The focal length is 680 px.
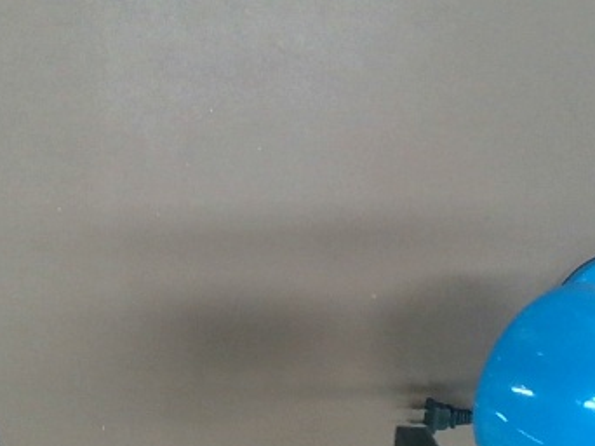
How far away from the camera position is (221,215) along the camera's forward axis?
54.9cm

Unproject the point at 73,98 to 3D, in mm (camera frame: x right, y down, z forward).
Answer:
(-180, -100, 526)

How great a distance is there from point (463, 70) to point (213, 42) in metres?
0.200

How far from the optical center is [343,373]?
0.578m

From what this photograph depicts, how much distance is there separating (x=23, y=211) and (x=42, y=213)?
0.052ft

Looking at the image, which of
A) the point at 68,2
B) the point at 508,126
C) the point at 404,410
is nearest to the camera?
the point at 68,2

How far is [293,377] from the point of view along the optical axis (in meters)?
0.576

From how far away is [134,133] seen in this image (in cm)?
53.4

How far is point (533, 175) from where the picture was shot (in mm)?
558

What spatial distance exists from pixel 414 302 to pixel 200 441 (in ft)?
0.714

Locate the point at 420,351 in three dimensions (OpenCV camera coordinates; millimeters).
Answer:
(102, 107, 578)

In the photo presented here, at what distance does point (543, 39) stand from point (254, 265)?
29.3 cm

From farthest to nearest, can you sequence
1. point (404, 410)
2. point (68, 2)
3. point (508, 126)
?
point (404, 410), point (508, 126), point (68, 2)

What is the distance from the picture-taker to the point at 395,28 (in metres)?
0.532

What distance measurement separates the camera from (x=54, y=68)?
521 mm

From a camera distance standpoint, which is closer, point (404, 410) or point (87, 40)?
point (87, 40)

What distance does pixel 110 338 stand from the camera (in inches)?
22.09

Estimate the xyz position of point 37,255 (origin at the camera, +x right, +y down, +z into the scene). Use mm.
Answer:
(-216, 27, 546)

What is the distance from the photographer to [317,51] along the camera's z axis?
532mm

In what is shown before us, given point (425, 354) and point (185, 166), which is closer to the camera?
point (185, 166)

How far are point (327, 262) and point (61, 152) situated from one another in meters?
0.235

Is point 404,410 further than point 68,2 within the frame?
Yes

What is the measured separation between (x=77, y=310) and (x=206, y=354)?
4.49 inches
